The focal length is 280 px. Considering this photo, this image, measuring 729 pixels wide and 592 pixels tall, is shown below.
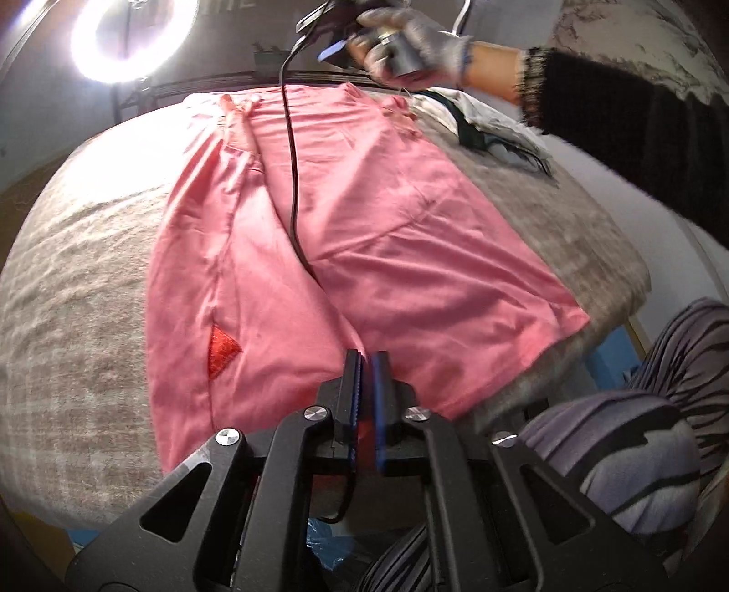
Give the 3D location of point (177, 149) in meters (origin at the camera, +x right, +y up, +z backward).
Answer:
(-0.226, 0.168, -0.250)

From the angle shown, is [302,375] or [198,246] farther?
[198,246]

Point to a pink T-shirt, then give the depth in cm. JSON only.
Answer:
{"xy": [364, 237], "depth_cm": 20.8}

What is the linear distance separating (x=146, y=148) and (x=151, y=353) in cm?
30.5

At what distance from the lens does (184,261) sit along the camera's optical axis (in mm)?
162

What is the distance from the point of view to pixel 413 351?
162 mm

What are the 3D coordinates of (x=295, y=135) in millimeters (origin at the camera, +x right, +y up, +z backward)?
(-84, 188, -298)

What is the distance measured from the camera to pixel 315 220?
0.209 meters

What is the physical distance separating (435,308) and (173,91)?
1.207 m

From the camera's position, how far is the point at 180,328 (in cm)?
13.3

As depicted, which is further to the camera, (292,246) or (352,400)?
(292,246)

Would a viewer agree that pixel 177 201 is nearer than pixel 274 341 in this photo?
No

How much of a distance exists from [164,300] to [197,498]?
0.433 ft

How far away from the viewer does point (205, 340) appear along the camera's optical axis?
0.131m

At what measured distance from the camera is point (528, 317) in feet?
0.630

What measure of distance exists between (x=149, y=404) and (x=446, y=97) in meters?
0.612

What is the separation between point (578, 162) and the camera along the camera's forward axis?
0.899m

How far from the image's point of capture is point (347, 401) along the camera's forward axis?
0.285 feet
